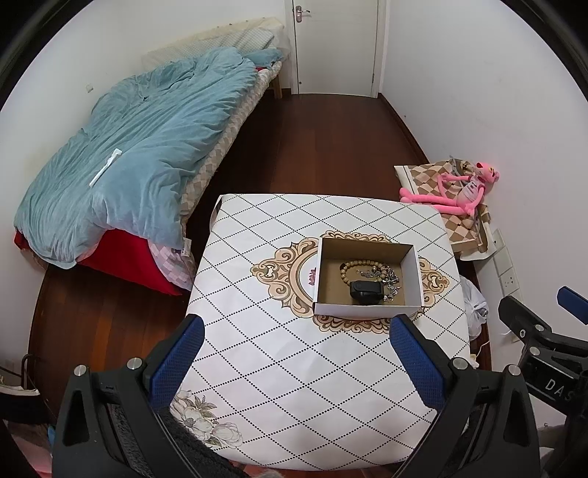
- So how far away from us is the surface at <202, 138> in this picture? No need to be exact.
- Roughly 602 millimeters
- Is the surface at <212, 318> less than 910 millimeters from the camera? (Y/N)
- Y
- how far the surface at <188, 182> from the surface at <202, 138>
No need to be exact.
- Roughly 152 millimeters
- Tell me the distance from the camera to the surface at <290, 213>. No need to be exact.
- Roughly 518 millimeters
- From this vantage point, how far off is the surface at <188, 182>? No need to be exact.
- Roughly 592 millimeters
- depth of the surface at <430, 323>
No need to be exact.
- Roughly 362 millimeters
